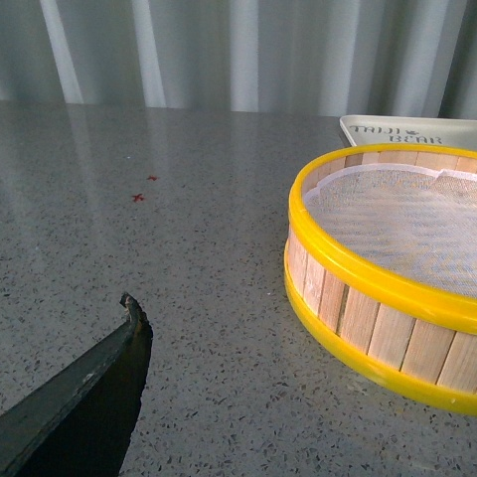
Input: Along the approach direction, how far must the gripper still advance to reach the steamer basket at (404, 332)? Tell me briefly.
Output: Around 6.4 centimeters forward.
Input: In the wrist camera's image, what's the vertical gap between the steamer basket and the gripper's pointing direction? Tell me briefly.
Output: Approximately 6.5 centimeters down.
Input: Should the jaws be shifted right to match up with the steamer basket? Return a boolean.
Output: True
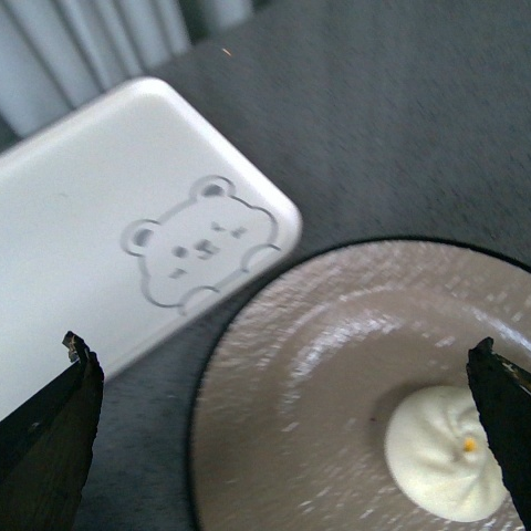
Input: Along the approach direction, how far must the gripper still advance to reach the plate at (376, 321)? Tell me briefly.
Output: Around 12.7 centimeters forward.
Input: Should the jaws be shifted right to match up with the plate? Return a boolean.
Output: True
